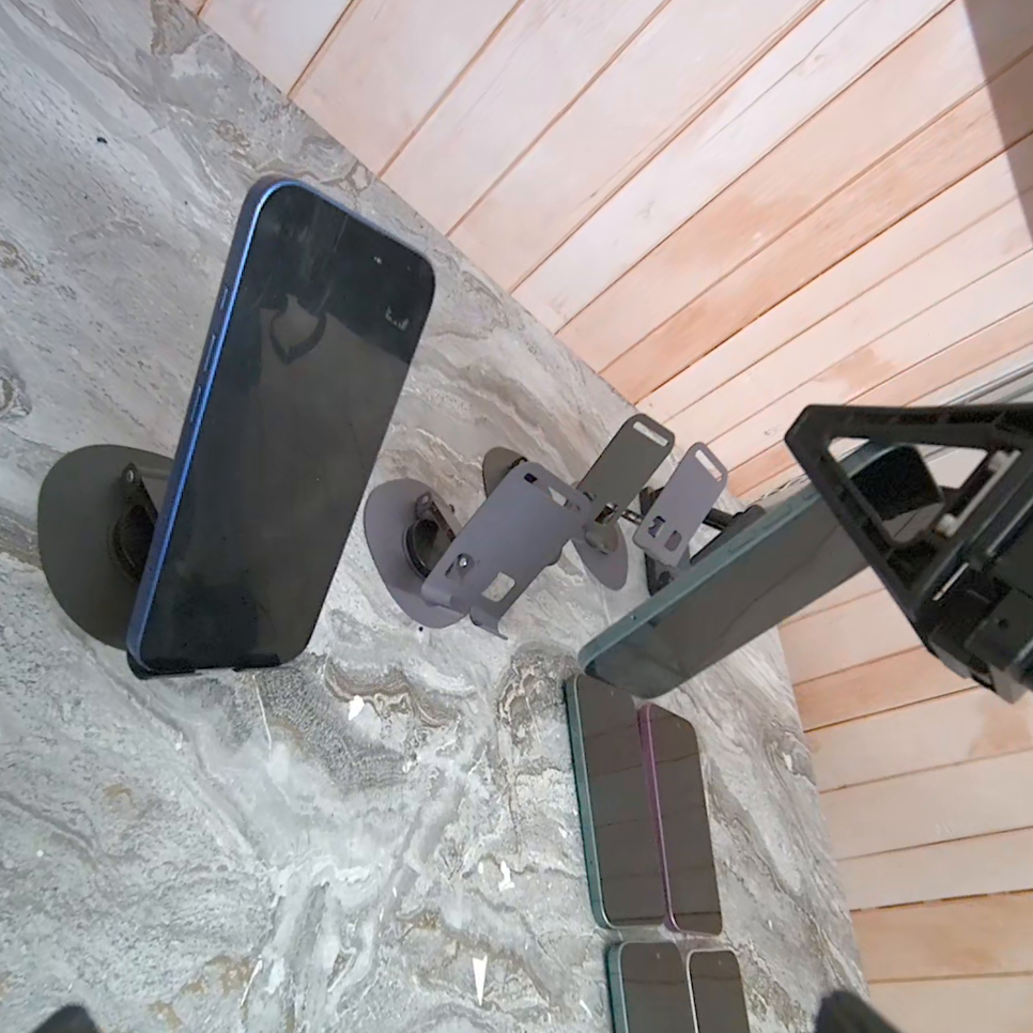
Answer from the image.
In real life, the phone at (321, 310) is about 14 cm long.
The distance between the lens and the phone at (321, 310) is 21 cm.
